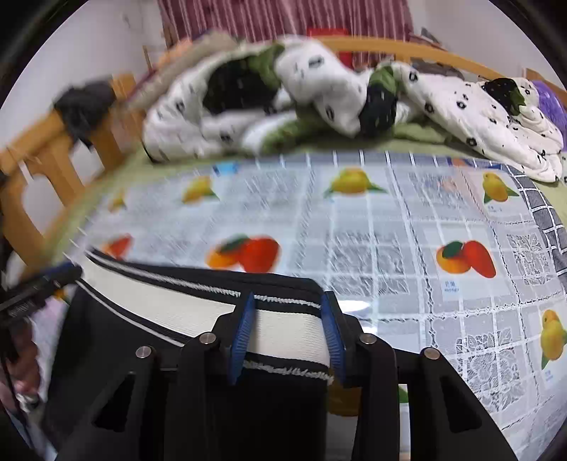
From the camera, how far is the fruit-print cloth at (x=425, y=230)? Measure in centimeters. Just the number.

20.6

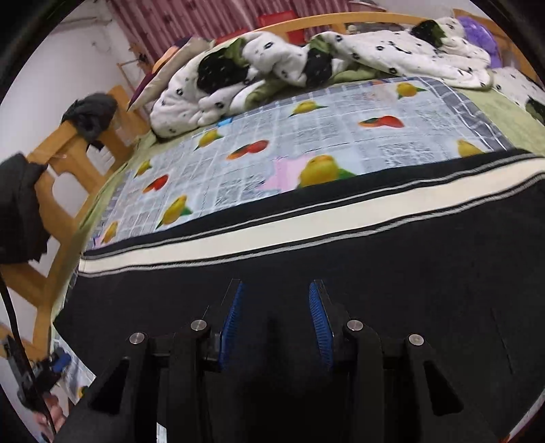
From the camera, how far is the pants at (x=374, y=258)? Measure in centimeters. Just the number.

15.6

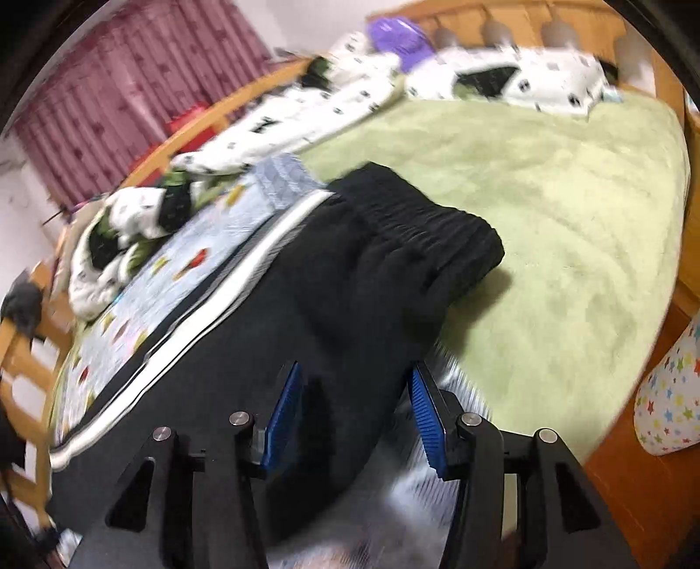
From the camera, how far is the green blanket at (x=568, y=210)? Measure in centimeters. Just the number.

17.5

